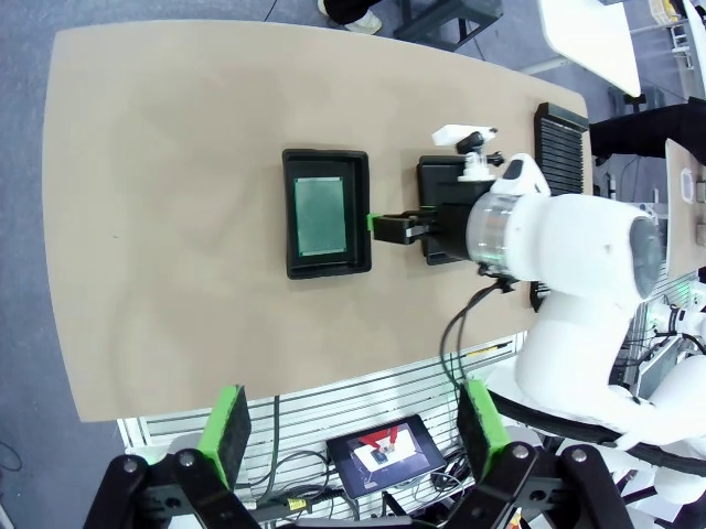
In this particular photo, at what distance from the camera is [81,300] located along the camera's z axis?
46.9 centimetres

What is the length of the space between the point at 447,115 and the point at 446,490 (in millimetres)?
1006

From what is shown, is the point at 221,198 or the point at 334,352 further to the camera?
the point at 334,352

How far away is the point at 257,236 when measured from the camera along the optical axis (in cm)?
57.4

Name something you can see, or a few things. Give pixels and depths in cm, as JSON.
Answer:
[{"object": "tan tabletop", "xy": [166, 165], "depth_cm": 50.2}]

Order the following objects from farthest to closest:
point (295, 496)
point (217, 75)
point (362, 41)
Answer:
point (295, 496)
point (362, 41)
point (217, 75)

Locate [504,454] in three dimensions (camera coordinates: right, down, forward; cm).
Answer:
(4.1, 5.1, 9.5)

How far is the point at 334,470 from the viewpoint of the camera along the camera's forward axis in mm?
842

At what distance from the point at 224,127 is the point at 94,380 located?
424 mm

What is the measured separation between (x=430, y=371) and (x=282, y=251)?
52.2 centimetres

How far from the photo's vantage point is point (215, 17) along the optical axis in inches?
48.67

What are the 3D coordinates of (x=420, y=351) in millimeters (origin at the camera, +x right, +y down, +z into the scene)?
(127, 154, 731)

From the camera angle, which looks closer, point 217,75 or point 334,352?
point 217,75

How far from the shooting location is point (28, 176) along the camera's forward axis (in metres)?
1.026

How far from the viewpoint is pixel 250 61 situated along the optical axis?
0.531 meters

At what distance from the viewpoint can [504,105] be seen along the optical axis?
0.758 m

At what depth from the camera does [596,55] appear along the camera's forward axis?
0.921 m

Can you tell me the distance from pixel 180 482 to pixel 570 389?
1.190 feet
